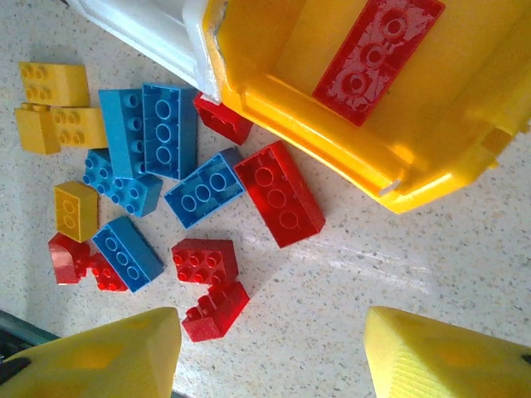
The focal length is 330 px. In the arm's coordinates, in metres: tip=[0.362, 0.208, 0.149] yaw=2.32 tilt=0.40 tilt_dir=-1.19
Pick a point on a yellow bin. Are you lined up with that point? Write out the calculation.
Yellow bin: pixel (315, 124)
Spot straight below the gripper: (346, 193)
Offset right in the picture ≈ -0.012 m
Offset up in the picture ≈ 0.047 m
Picture right, in the arm's axes = (cos(yaw), sin(yaw)) = (cos(2.32), sin(2.32)) = (-0.681, 0.732)
Picture up, in the arm's axes = (-sin(yaw), cos(yaw)) = (-0.732, -0.681)
Move = offset right * picture right + offset up * picture up = -0.012 * (-0.681, 0.732) + 0.047 * (-0.732, -0.681) = (-0.026, -0.041) m
Target = tip + move = (0.362, 0.208) + (-0.026, -0.041) = (0.336, 0.167) m
Distance to move = sqrt((-0.026)^2 + (-0.041)^2) = 0.049 m
Lined up (within 0.02 m)? 0.049 >= 0.02, so no
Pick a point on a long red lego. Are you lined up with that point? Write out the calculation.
Long red lego: pixel (377, 54)
Spot straight below the gripper: (346, 193)
Offset right in the picture ≈ 0.015 m
Offset up in the picture ≈ 0.080 m
Picture right, in the arm's axes = (cos(yaw), sin(yaw)) = (cos(2.32), sin(2.32)) = (-0.681, 0.732)
Picture up, in the arm's axes = (-sin(yaw), cos(yaw)) = (-0.732, -0.681)
Move = offset right * picture right + offset up * picture up = 0.015 * (-0.681, 0.732) + 0.080 * (-0.732, -0.681) = (-0.069, -0.044) m
Target = tip + move = (0.362, 0.208) + (-0.069, -0.044) = (0.293, 0.164) m
Distance to move = sqrt((-0.069)^2 + (-0.044)^2) = 0.082 m
Lined up (within 0.02 m)? 0.082 >= 0.02, so no
